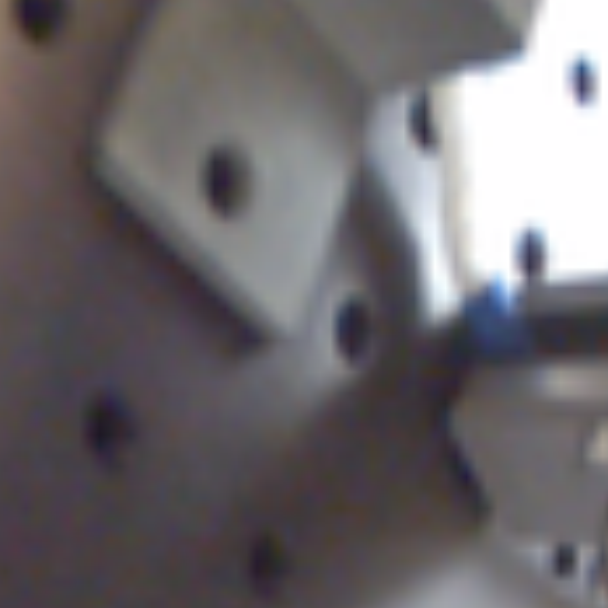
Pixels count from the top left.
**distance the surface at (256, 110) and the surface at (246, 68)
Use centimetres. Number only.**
0.4

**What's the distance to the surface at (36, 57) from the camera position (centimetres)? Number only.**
11.1

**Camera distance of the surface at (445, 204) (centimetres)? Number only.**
14.2

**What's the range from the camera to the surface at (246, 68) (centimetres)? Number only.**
12.3

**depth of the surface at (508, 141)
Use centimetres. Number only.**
15.4

